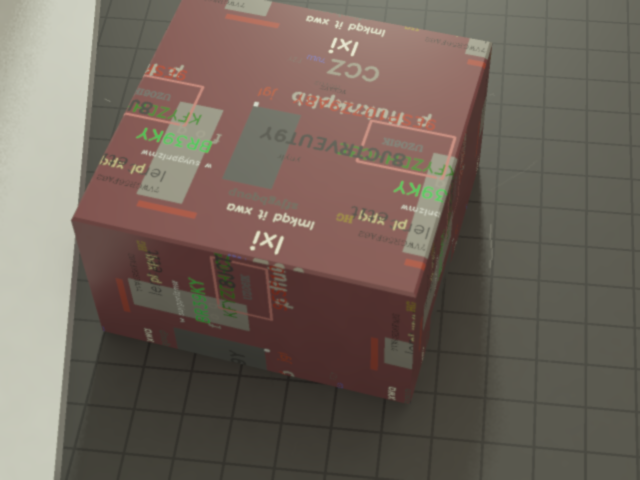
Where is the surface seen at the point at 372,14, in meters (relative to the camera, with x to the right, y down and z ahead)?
(0.019, -0.081, 0.480)

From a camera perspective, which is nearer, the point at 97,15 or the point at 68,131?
the point at 68,131

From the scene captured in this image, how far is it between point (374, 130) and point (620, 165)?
0.341 ft

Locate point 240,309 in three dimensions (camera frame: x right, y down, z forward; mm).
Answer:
(-22, 19, 369)

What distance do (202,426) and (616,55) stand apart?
19.9cm

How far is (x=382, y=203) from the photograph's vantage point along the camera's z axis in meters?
0.357

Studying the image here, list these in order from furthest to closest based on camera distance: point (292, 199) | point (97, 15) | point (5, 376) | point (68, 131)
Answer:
point (97, 15) → point (68, 131) → point (5, 376) → point (292, 199)

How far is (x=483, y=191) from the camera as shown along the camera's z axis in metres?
0.431

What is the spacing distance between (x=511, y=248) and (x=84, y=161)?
0.141 m

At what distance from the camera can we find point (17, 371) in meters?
0.385

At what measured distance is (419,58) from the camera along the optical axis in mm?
389

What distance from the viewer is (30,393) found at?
1.249 feet

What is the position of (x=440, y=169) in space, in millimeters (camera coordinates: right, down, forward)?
(33, -19, 364)

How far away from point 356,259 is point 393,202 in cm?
2.1

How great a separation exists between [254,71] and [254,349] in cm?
8.0

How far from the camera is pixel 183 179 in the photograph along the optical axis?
0.364 meters

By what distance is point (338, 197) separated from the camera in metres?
0.359

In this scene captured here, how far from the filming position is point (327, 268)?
34.5 centimetres

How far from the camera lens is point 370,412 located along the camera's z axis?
38.3 centimetres

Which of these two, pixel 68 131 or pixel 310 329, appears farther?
pixel 68 131

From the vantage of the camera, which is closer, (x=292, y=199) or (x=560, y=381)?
(x=292, y=199)

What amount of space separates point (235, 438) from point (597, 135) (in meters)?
0.161

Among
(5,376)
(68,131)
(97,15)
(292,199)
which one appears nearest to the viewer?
(292,199)
